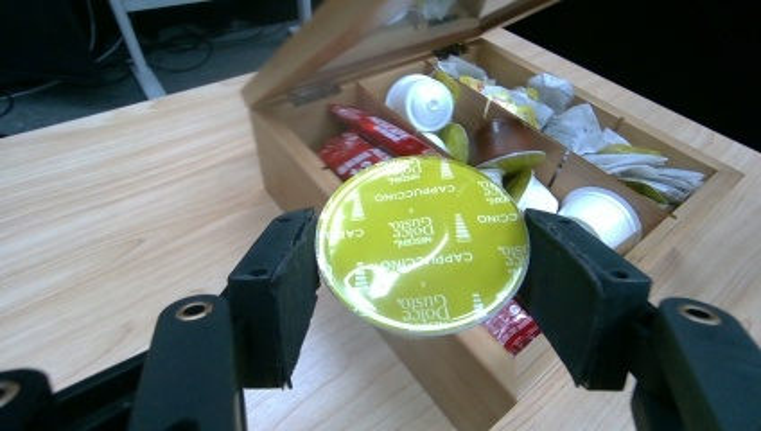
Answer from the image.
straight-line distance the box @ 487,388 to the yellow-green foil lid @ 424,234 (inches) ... 4
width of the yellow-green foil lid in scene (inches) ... 2
